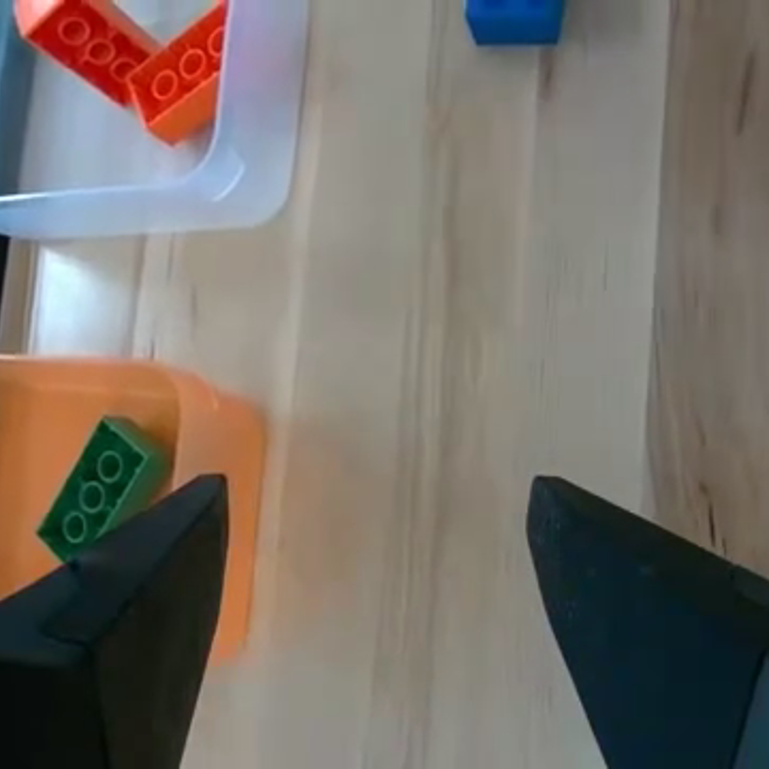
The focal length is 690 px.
Would you be wrong to say the orange block at [174, 84] is in neither the centre nor the right of the picture?
Answer:
No
If horizontal pixel positions are counted from the image's right edge, is the orange block at [174, 84]'s value smaller or larger than the gripper's?
Answer:
Larger
